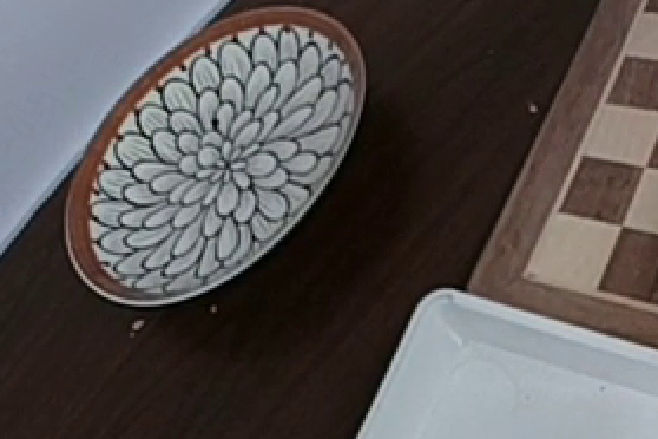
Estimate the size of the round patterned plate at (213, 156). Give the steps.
Actual size ≈ 20.3 cm
Edges: (95, 287), (333, 22)
Size in pixels = √((333 − 95)² + (287 − 22)²) = 356 px
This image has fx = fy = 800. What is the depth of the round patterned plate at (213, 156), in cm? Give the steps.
Depth = focal length × actual size ÷ size in pixels = 800 × 20.3 ÷ 356 = 45.6 cm
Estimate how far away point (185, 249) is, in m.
0.44
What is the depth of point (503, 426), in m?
0.32
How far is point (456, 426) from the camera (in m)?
0.33
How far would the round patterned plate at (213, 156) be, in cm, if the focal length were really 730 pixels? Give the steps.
Depth = focal length × actual size ÷ size in pixels = 730 × 20.3 ÷ 356 = 41.6 cm
